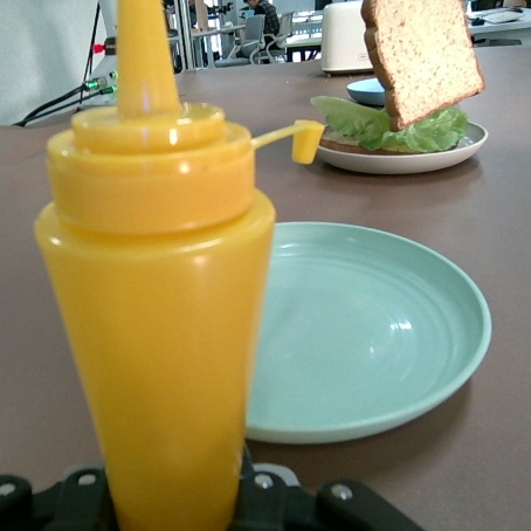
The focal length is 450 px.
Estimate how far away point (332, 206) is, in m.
0.429
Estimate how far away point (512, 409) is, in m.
0.203
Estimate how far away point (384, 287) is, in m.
0.285
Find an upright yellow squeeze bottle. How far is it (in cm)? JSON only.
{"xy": [152, 303], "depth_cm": 7.3}
